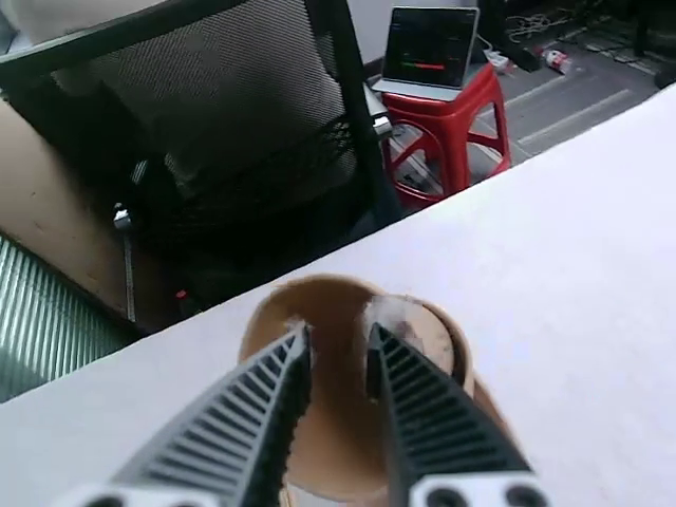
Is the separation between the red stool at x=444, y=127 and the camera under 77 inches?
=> Yes.
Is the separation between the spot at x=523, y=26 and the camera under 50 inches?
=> No.
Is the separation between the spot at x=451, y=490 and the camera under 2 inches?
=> No.
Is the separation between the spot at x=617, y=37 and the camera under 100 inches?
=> Yes.
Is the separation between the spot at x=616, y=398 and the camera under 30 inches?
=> Yes.
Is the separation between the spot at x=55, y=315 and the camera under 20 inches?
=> No.
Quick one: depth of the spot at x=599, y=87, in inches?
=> 69.7 inches.
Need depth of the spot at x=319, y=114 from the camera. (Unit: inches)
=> 28.6 inches.
